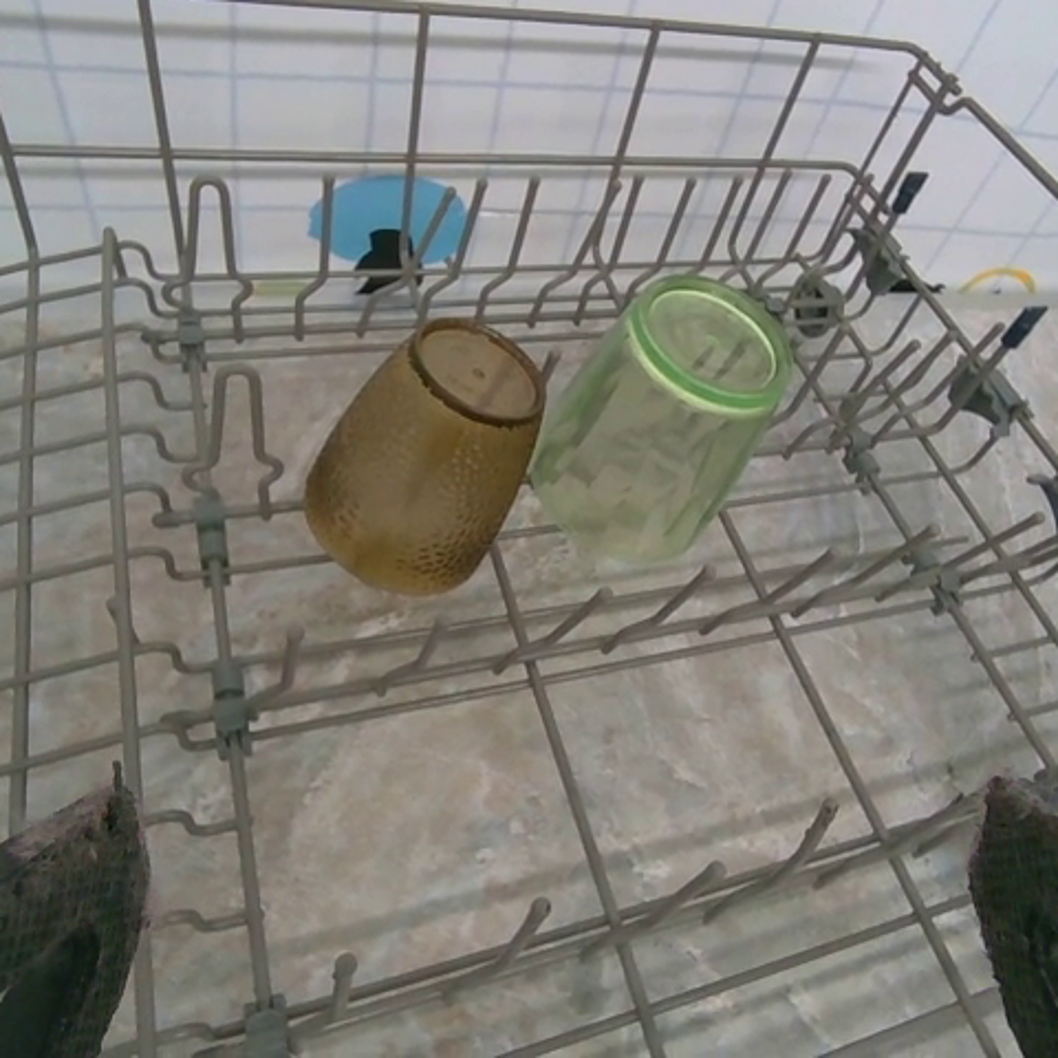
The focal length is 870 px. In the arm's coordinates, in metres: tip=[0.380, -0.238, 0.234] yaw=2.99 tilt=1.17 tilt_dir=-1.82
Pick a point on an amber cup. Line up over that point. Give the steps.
Amber cup: pixel (426, 457)
Where the gripper would land: below the picture
Error right in the picture ~ -0.019 m
Error up in the picture ~ 0.157 m
Picture right, in the arm's axes = (cos(yaw), sin(yaw)) = (cos(2.99), sin(2.99)) = (-0.989, 0.151)
Picture up, in the arm's axes = (-sin(yaw), cos(yaw)) = (-0.151, -0.989)
Move = error right * picture right + error up * picture up = -0.019 * (-0.989, 0.151) + 0.157 * (-0.151, -0.989) = (-0.005, -0.158) m
Target = tip + move = (0.380, -0.238) + (-0.005, -0.158) = (0.375, -0.396) m
Length of the move = sqrt((-0.005)**2 + (-0.158)**2) = 0.158 m
Lined up already (within 0.02 m)? 0.158 >= 0.02, so no
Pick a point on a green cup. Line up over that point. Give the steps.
Green cup: pixel (660, 415)
Where the gripper would land: below the picture
Error right in the picture ~ 0.059 m
Error up in the picture ~ 0.187 m
Picture right, in the arm's axes = (cos(yaw), sin(yaw)) = (cos(2.99), sin(2.99)) = (-0.989, 0.151)
Picture up, in the arm's axes = (-sin(yaw), cos(yaw)) = (-0.151, -0.989)
Move = error right * picture right + error up * picture up = 0.059 * (-0.989, 0.151) + 0.187 * (-0.151, -0.989) = (-0.087, -0.176) m
Target = tip + move = (0.380, -0.238) + (-0.087, -0.176) = (0.293, -0.414) m
Length of the move = sqrt((-0.087)**2 + (-0.176)**2) = 0.196 m
Lined up already (within 0.02 m)? 0.196 >= 0.02, so no
